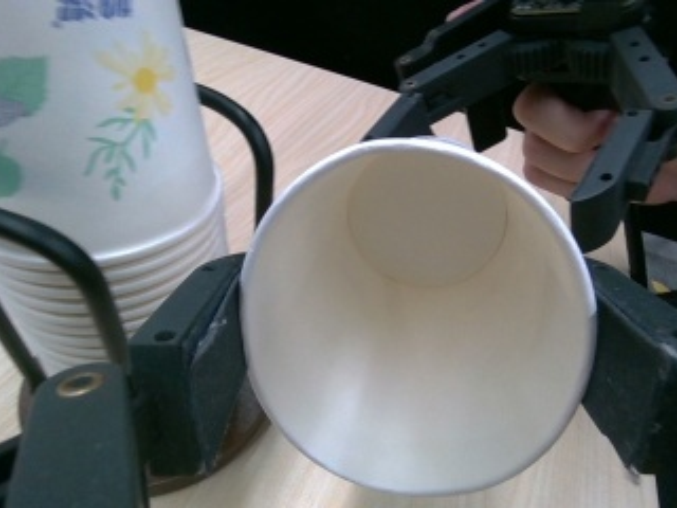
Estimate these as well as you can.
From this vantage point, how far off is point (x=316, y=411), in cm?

about 9.2 cm

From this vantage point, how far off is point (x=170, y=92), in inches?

about 4.5 in

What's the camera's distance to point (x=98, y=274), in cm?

about 10.9 cm

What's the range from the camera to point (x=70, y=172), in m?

about 0.107 m

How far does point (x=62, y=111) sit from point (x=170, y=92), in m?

about 0.025 m

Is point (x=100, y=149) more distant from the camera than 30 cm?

no

